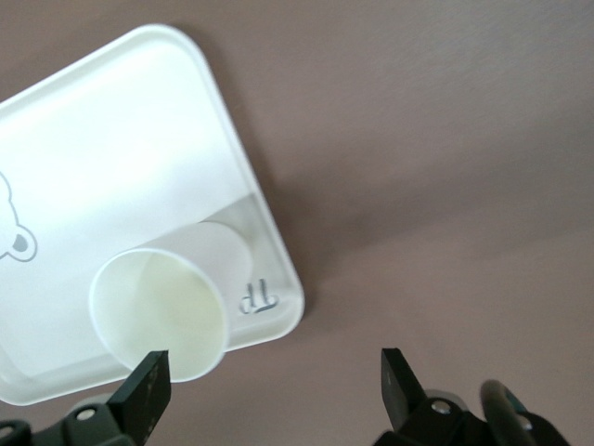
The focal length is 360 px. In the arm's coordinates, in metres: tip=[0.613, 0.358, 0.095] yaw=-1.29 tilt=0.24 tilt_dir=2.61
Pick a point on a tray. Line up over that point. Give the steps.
Tray: pixel (102, 177)
Going straight down, the gripper lands at: (306, 270)
Error right in the picture ≈ -0.143 m
Error up in the picture ≈ 0.066 m
Picture right, in the arm's axes = (cos(yaw), sin(yaw)) = (cos(-1.29), sin(-1.29)) = (0.277, -0.961)
Picture up, in the arm's axes = (-sin(yaw), cos(yaw)) = (0.961, 0.277)
Move = error right × picture right + error up × picture up = -0.143 × (0.277, -0.961) + 0.066 × (0.961, 0.277) = (0.024, 0.156) m
Goal = tip + move = (0.613, 0.358) + (0.024, 0.156) = (0.637, 0.514) m
Distance to move = √(0.024² + 0.156²) = 0.158 m
Lined up before the move (within 0.02 m)? 0.158 ≥ 0.02, so no
